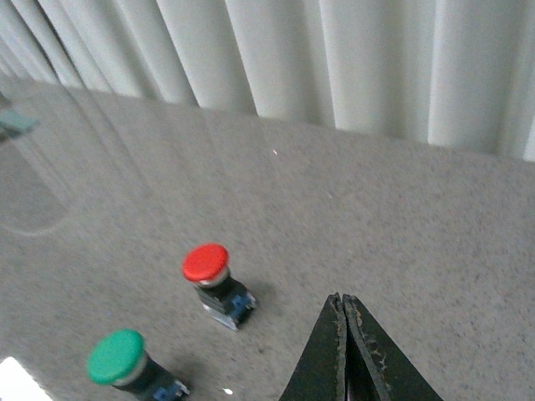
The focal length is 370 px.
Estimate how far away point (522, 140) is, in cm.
44.2
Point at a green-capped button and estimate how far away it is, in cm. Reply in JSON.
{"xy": [116, 354], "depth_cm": 24.1}
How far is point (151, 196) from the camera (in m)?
0.508
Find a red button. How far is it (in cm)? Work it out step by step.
Pixel: (206, 260)
Endpoints: (188, 279), (221, 246)
Span in the image = √((221 - 188)² + (279 - 246)²) = 47 px
Real span ≈ 3.6 cm
Depth = focal length · real span / span in the image = 370 · 3.6 / 47 = 28.3 cm
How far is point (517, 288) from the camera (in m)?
0.308
